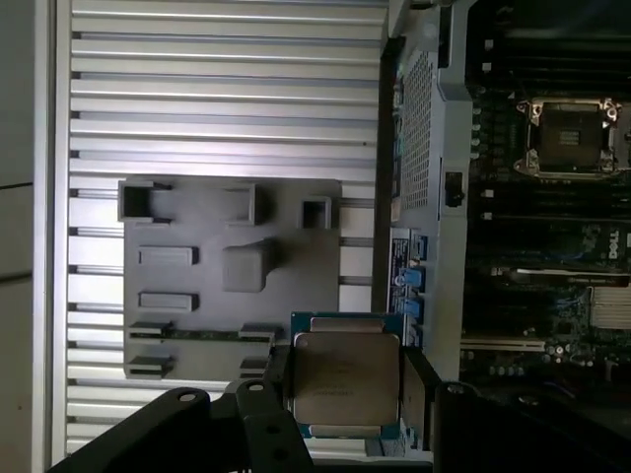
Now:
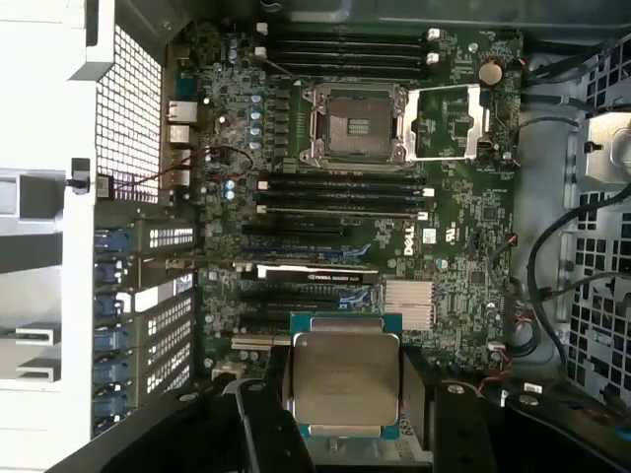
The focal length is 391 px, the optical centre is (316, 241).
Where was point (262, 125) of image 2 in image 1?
[480, 136]
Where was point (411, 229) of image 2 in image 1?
[616, 233]
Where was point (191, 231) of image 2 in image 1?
hidden
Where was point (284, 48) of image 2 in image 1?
[502, 64]
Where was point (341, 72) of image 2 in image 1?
[555, 86]
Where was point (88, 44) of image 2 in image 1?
[440, 66]
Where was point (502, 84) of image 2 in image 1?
out of view
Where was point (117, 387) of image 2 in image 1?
hidden
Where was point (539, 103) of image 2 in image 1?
out of view
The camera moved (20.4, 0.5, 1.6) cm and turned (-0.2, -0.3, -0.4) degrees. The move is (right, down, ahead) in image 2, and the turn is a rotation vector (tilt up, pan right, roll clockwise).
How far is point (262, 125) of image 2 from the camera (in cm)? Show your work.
In image 1: (480, 136)
Lens distortion: small
With the camera's turn undone = (480, 136) rotated by (0.2, 0.3, 0.4) degrees = (483, 135)
Disparity in x = 483 - 262 = 221 px
Pixels from centre = 483 - 316 = 167 px
Depth = (focal length · move right - pixels from centre · move ahead) / disparity = (391 · 20.4 - 167 · 1.6) / 221 = (7976.4 - 267.2) / 221 = 7709.2 / 221 = 34.9 cm
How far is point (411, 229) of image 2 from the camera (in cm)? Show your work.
In image 1: (616, 233)
Lens distortion: small
With the camera's turn undone = (616, 233) rotated by (0.2, 0.3, 0.4) degrees = (619, 234)
Disparity in x = 619 - 411 = 208 px
Pixels from centre = 619 - 316 = 303 px
Depth = (focal length · move right - pixels from centre · move ahead) / disparity = (391 · 20.4 - 303 · 1.6) / 208 = (7976.4 - 484.8) / 208 = 7491.6 / 208 = 36.0 cm
